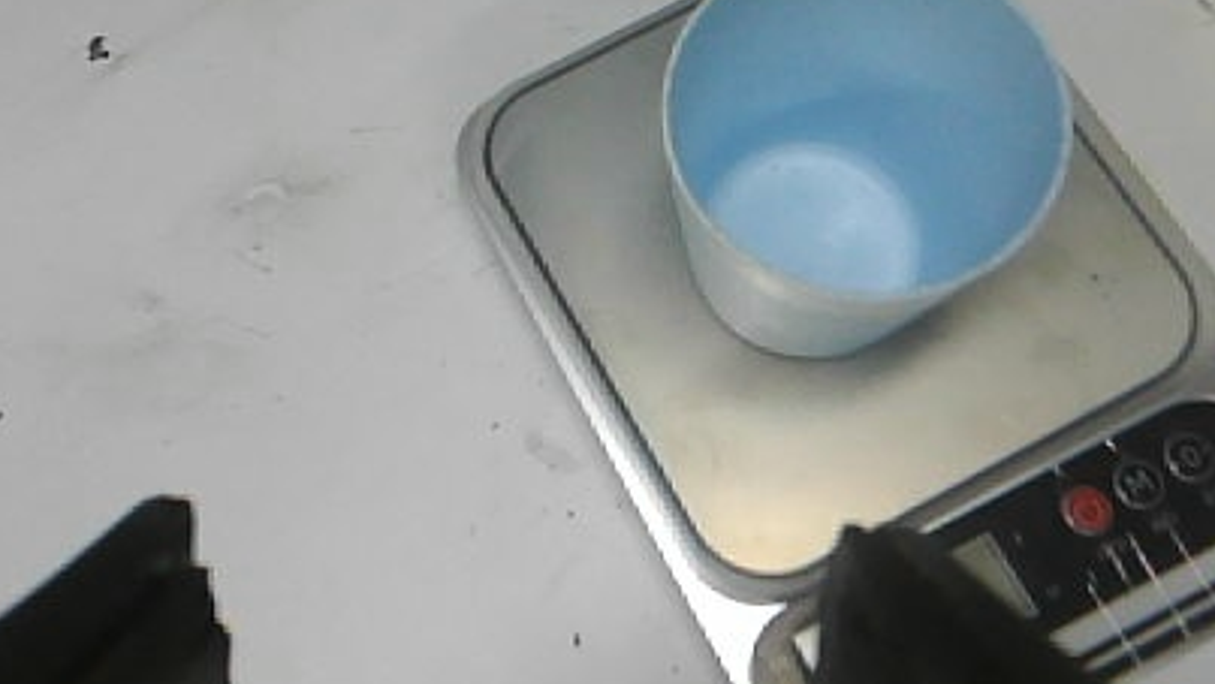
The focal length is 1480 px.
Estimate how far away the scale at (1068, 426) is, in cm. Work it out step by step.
Actual size ≈ 14.5 cm
Opposite edges: (628, 485), (1156, 200)
Size in the image = √((1156 - 628)² + (485 - 200)²) = 600 px
Distance from the camera = focal length × actual size / size in the image = 1480 × 14.5 / 600 = 35.8 cm
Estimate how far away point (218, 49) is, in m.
0.424
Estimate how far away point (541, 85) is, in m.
0.374
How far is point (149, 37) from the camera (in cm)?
42.6
